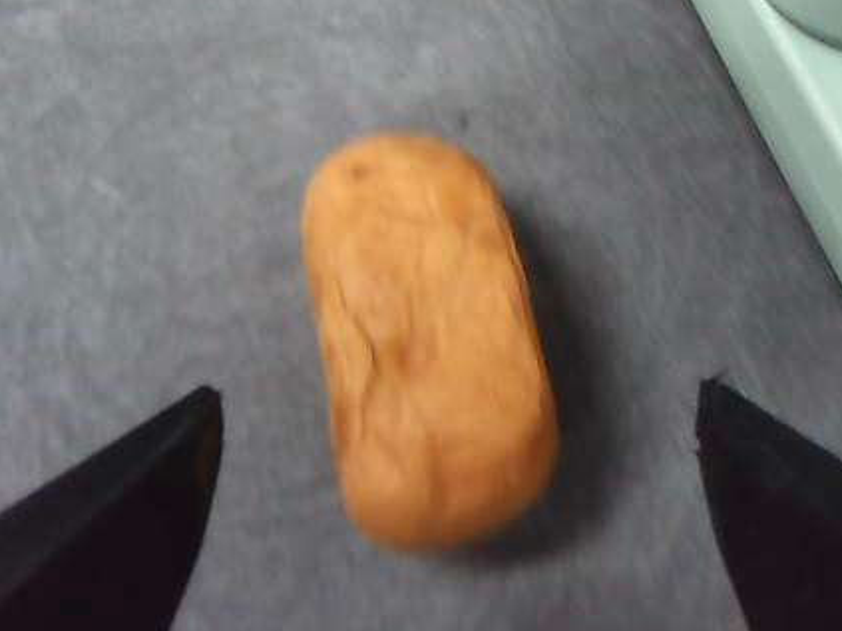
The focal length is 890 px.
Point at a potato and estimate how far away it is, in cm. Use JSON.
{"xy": [444, 415], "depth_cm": 17.0}
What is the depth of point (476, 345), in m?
0.18
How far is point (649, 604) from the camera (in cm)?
19.6
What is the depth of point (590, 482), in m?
0.21
